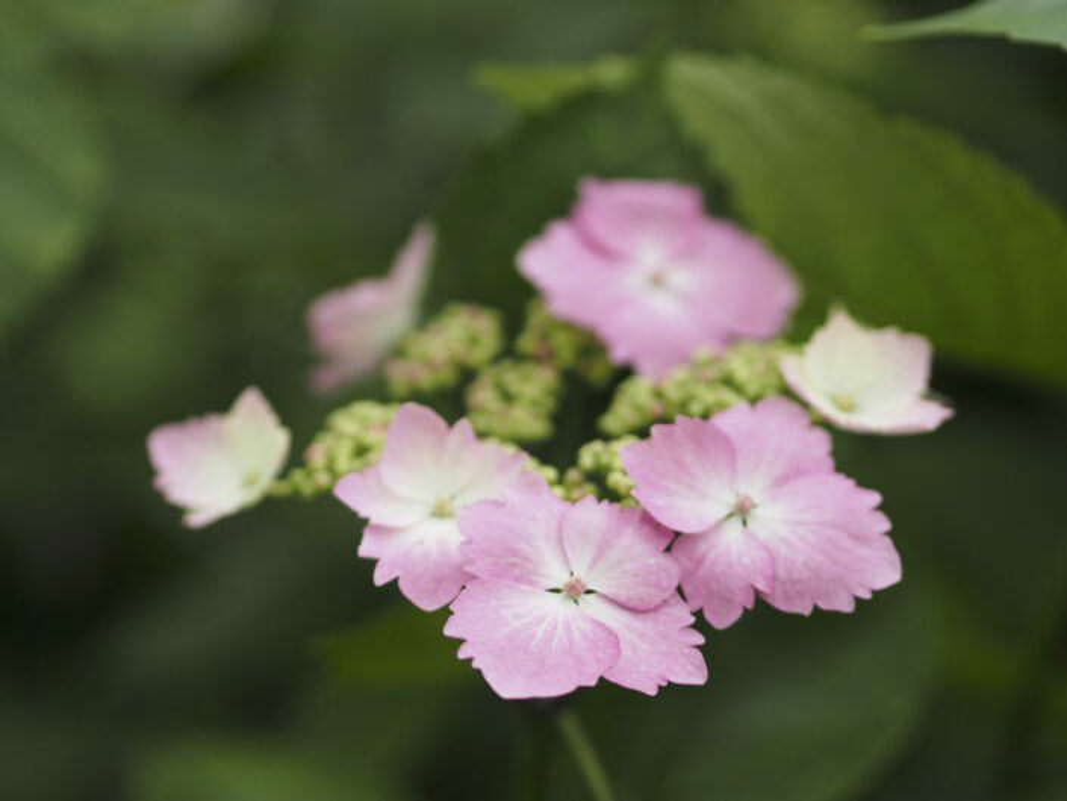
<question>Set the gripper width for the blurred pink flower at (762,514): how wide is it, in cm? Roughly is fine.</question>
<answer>4 cm</answer>
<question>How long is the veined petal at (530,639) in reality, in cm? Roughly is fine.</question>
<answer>2 cm</answer>
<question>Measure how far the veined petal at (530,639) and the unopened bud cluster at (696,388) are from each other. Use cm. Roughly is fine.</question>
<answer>6 cm</answer>
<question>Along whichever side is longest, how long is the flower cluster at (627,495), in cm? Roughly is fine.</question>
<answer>10 cm</answer>
